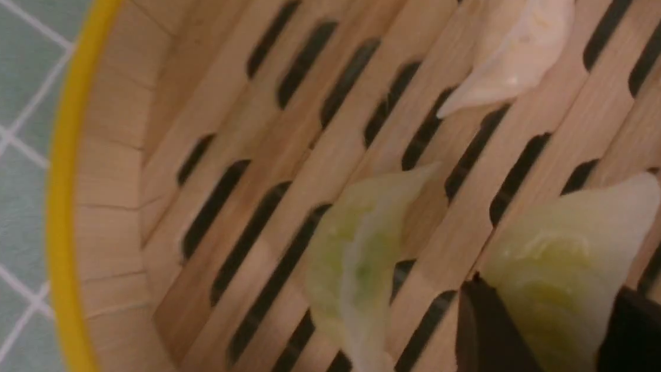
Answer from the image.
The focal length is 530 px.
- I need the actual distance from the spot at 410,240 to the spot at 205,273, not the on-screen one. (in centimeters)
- The vector from the spot at 410,240 to the spot at 205,273 has a length of 6.1 cm.
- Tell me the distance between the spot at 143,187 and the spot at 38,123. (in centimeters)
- Measured point to point, the spot at 143,187 and the spot at 38,123 are 6.4 cm apart.
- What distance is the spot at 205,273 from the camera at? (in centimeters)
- In this image, the depth of the spot at 205,273 is roughly 15.9 cm.
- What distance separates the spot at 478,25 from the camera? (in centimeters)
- Seen from the camera, the spot at 478,25 lies at a depth of 15.2 cm.
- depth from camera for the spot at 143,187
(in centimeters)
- The estimated depth of the spot at 143,187 from the camera is 16.1 cm.
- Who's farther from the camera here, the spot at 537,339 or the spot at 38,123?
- Of the spot at 537,339 and the spot at 38,123, the camera is farther from the spot at 38,123.
